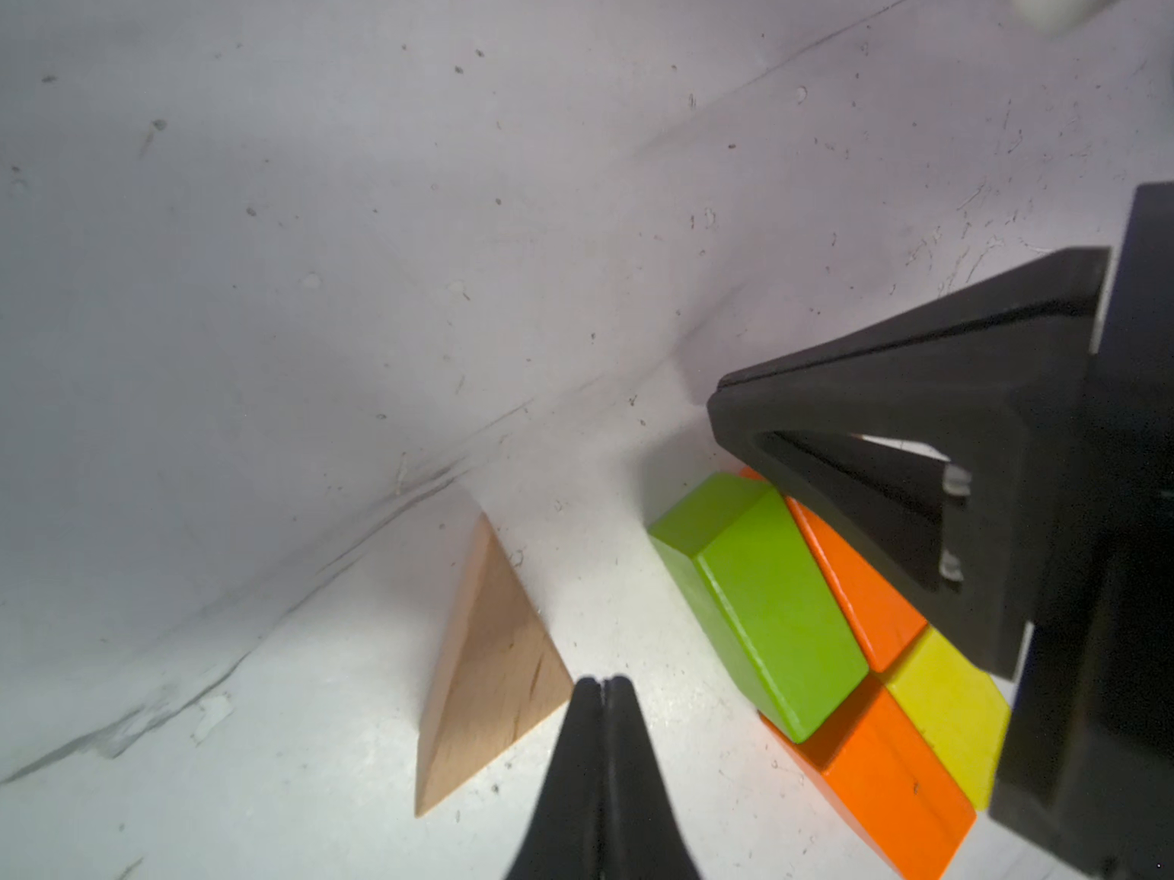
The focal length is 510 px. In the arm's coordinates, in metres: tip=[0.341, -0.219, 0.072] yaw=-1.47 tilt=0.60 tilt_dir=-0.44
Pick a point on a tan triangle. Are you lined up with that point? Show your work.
Tan triangle: pixel (492, 661)
Going straight down, the gripper lands at: (545, 615)
Gap right in the picture ≈ -0.018 m
Gap up in the picture ≈ 0.001 m
Picture right, in the arm's axes = (cos(yaw), sin(yaw)) = (cos(-1.47), sin(-1.47)) = (0.101, -0.995)
Picture up, in the arm's axes = (-sin(yaw), cos(yaw)) = (0.995, 0.101)
Move = gap right × picture right + gap up × picture up = -0.018 × (0.101, -0.995) + 0.001 × (0.995, 0.101) = (-0.001, 0.018) m
New position = tip + move = (0.341, -0.219) + (-0.001, 0.018) = (0.340, -0.201) m
Length of the move = √((-0.001)² + 0.018²) = 0.018 m
Lined up (within 0.02 m)? 0.018 < 0.02, so yes
